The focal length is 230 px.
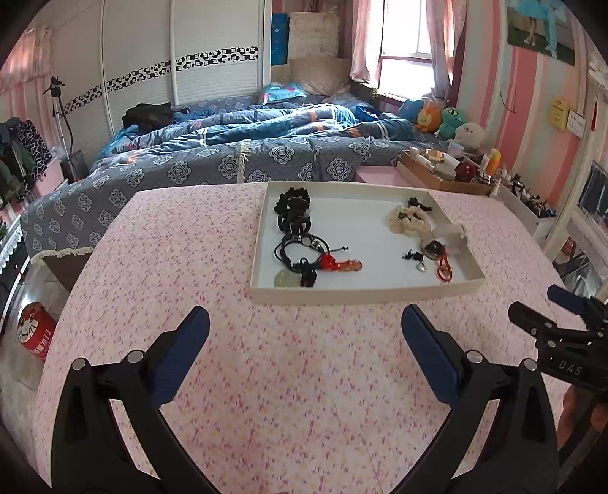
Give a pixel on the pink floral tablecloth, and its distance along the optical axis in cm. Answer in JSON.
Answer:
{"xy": [171, 266], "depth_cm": 29.9}

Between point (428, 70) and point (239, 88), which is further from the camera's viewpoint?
point (239, 88)

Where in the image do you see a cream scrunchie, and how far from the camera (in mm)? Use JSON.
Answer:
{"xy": [409, 222], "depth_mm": 358}

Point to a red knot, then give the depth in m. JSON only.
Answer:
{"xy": [329, 262], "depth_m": 0.301}

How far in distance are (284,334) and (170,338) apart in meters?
0.177

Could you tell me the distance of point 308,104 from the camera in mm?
1913

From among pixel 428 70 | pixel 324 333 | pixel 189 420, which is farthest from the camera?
pixel 428 70

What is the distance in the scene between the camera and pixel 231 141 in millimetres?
1185

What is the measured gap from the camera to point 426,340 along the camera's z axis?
0.279ft

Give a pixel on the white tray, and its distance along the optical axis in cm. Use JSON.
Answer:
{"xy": [365, 293], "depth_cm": 25.4}

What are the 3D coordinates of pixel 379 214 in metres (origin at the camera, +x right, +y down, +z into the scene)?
(0.137, -0.051, 0.409)

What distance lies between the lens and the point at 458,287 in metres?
0.263

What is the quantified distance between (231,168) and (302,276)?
0.543m

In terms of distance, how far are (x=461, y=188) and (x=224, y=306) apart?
2.366ft

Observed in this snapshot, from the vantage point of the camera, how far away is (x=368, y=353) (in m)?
0.225

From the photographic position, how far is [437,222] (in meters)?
0.398

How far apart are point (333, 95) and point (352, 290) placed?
2.300m

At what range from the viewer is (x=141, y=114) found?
1.504 m

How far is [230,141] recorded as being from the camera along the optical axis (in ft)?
3.885

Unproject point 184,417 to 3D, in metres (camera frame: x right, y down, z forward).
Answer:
(-0.115, 0.169, 0.158)

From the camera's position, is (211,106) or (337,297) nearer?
(337,297)
